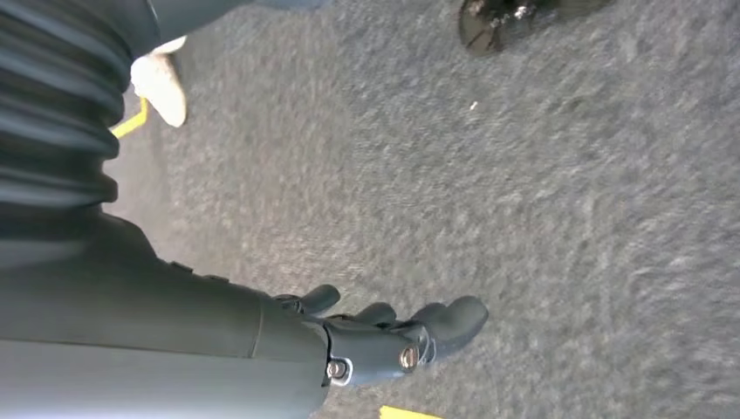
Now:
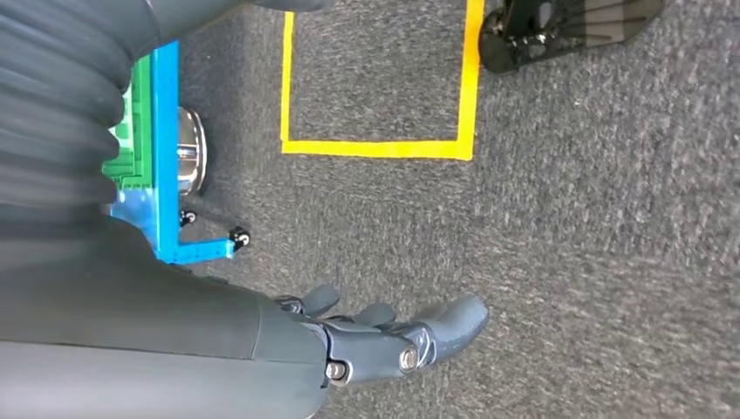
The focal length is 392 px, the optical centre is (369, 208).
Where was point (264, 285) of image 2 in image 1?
hidden
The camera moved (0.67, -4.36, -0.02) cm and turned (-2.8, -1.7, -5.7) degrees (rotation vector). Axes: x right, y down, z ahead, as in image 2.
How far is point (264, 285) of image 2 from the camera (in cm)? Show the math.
In image 1: hidden, so can't triangulate
Depth by eye ≈ 133.6 cm
